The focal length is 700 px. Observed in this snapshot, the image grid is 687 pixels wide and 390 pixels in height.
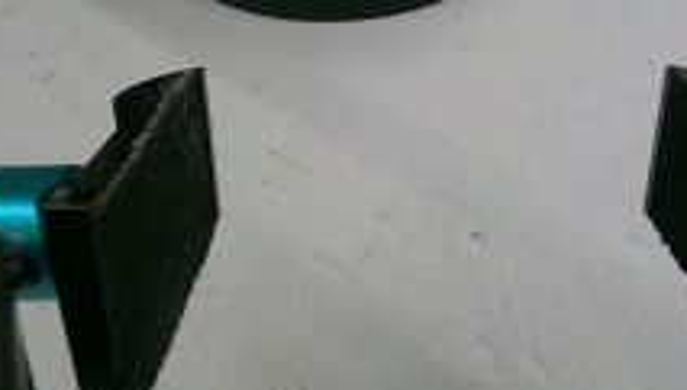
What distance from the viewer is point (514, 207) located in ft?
0.594

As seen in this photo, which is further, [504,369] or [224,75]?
[224,75]

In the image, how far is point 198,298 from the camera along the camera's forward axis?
6.79 inches

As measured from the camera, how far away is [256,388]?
0.157 metres

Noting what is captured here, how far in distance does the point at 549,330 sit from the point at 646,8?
0.128 metres

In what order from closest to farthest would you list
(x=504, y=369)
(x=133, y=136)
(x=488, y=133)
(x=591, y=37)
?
(x=133, y=136), (x=504, y=369), (x=488, y=133), (x=591, y=37)

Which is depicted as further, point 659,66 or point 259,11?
point 259,11

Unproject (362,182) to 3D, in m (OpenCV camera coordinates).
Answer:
(0.006, -0.004, 0.190)

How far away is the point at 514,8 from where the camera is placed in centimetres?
23.3

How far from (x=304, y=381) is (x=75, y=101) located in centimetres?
12.1

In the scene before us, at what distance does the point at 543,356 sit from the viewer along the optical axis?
155mm

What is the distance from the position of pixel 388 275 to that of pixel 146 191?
95mm

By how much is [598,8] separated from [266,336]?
0.155 m

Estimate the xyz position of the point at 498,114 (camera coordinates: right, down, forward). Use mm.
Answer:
(46, -24, 202)

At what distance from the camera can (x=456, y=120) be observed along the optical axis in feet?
0.662

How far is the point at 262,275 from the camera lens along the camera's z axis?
17.5 cm

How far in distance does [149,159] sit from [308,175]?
10.8cm

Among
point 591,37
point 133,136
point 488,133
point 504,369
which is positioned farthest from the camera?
point 591,37

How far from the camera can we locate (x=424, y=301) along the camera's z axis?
6.55 inches

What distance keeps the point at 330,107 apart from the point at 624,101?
0.087m

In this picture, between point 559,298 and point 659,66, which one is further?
point 659,66

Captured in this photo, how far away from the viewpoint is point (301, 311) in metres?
0.168

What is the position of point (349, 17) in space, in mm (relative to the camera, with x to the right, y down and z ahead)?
(2, -60, 234)
